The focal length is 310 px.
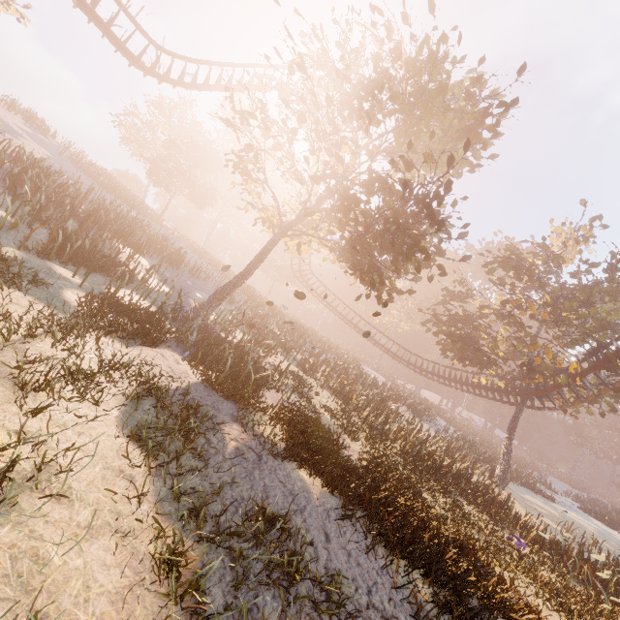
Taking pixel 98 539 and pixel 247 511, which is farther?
pixel 247 511

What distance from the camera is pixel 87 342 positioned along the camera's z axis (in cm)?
637

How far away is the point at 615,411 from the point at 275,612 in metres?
26.0

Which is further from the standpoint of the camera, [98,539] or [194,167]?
[194,167]

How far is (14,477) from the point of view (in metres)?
3.35

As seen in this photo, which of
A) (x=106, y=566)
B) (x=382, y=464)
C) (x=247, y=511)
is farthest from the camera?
(x=382, y=464)

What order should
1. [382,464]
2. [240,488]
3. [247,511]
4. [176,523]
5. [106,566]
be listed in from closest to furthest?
[106,566]
[176,523]
[247,511]
[240,488]
[382,464]

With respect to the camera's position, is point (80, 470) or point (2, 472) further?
point (80, 470)

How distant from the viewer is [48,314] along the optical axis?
247 inches

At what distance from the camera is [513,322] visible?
23641mm

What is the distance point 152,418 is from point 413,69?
46.4 ft

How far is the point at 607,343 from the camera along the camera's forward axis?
18500mm

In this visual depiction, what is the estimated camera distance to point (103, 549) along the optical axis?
320cm

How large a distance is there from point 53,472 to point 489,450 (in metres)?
52.6

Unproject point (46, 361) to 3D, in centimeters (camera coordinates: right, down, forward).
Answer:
(-455, 90, 536)

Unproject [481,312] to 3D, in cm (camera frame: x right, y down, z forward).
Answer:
(1467, 21, 2645)

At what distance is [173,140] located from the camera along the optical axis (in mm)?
37469

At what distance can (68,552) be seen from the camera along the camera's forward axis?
299cm

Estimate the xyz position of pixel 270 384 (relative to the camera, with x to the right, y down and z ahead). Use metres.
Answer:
(-1.42, 2.68, 11.21)

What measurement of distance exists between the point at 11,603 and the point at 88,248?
12455mm

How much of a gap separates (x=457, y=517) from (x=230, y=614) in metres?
11.2

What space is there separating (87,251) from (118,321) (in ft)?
19.6

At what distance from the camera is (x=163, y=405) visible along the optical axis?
6.19 metres
